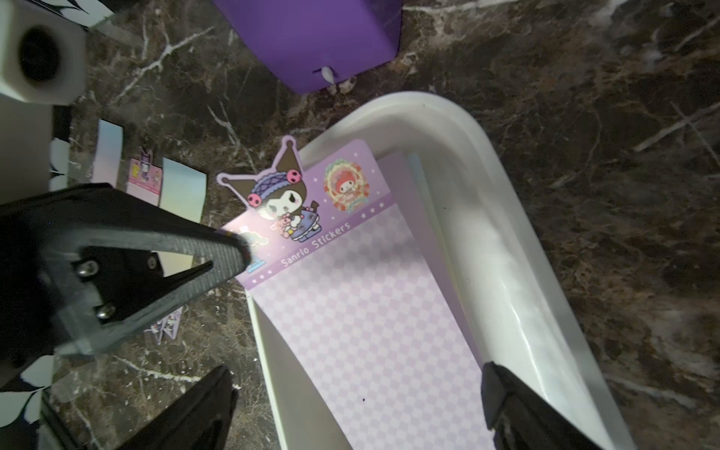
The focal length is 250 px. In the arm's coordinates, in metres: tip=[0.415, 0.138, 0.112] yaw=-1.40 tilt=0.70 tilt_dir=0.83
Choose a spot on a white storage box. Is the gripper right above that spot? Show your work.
White storage box: pixel (448, 113)
Going straight down, the gripper lands at: (402, 332)
Error right in the picture ≈ 0.030 m
Error up in the picture ≈ 0.103 m
Picture right, in the arm's axes = (cos(yaw), sin(yaw)) = (cos(-1.40), sin(-1.40)) = (0.170, -0.985)
Picture up, in the arm's axes = (-sin(yaw), cos(yaw)) = (0.985, 0.170)
Move = error right × picture right + error up × picture up = 0.030 × (0.170, -0.985) + 0.103 × (0.985, 0.170) = (0.107, -0.012) m
Target = tip + move = (0.415, 0.138) + (0.107, -0.012) = (0.522, 0.126) m
Distance to move = √(0.107² + (-0.012)²) = 0.108 m
Lined up (within 0.02 m)? 0.108 ≥ 0.02, so no
